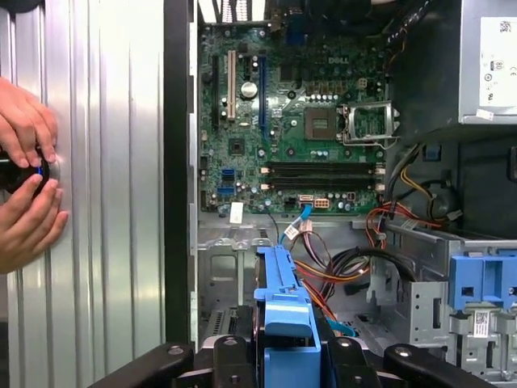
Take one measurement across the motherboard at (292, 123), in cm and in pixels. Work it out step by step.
Real span ≈ 23.1 cm
Endpoints: (291, 212), (294, 33)
Span in the image = √((294 - 291)² + (212 - 33)²) = 179 px
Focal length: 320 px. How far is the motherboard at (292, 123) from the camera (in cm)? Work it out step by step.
Depth = focal length · real span / span in the image = 320 · 23.1 / 179 = 41.3 cm
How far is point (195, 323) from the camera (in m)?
0.278
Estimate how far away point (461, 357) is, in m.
0.290
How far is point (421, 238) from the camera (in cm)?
32.0
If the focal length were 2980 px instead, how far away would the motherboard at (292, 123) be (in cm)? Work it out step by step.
Depth = focal length · real span / span in the image = 2980 · 23.1 / 179 = 384.6 cm
